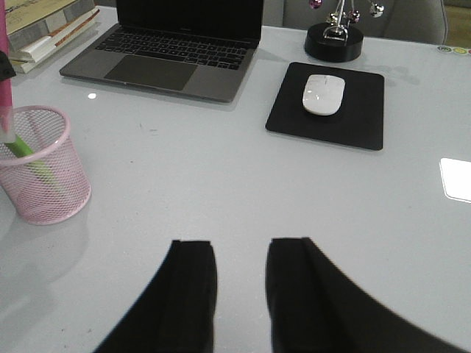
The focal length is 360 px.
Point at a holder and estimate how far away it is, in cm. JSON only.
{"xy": [43, 165], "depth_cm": 35.0}
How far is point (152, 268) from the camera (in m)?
0.365
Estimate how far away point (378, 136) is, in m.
0.512
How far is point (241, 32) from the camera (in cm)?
70.3
